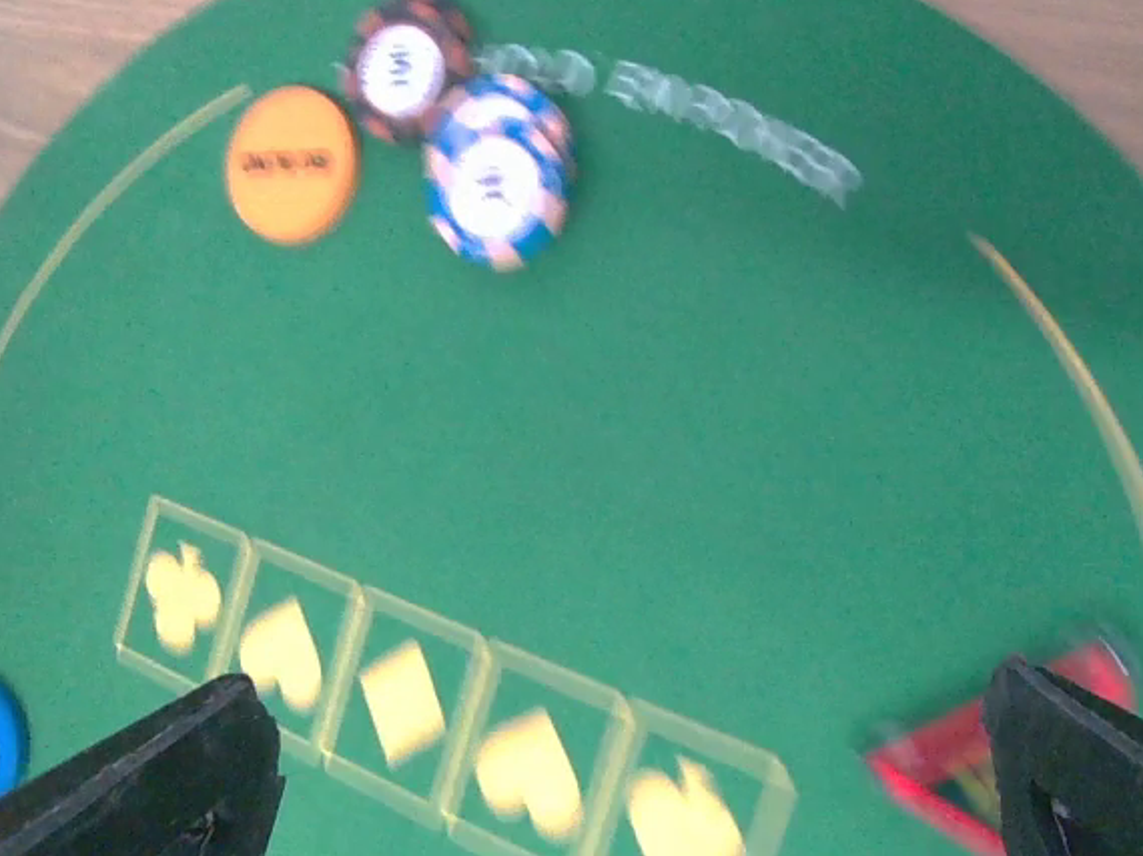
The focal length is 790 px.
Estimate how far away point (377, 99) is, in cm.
23.4
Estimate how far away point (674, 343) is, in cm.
21.5
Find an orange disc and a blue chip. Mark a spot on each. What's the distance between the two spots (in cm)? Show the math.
Orange disc: at (293, 147), depth ≈ 25.1 cm
Blue chip: at (5, 718), depth ≈ 27.8 cm
Difference across the image ≈ 22.6 cm
Depth difference = 27.8 - 25.1 = 2.7 cm
Straight-line distance = sqrt(difference across the image^2 + depth difference^2) = sqrt(22.6^2 + 2.7^2) = 22.8 cm
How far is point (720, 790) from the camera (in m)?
0.21
